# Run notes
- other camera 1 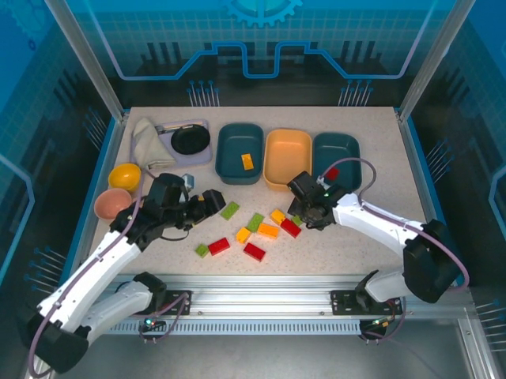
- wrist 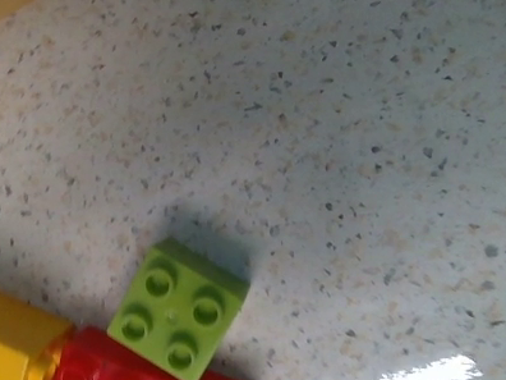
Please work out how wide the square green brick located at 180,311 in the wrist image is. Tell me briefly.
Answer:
Around 0.031 m across.
